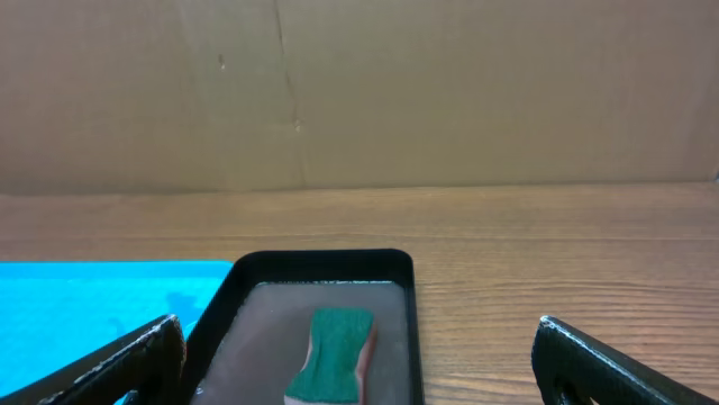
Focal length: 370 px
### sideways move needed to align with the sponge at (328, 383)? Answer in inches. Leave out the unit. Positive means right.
-0.8

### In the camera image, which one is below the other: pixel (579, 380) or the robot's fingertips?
pixel (579, 380)

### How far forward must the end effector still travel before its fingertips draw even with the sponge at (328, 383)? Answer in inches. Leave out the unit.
4.4

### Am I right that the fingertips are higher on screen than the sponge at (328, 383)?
yes

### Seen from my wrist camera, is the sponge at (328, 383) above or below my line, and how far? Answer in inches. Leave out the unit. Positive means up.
-6.2

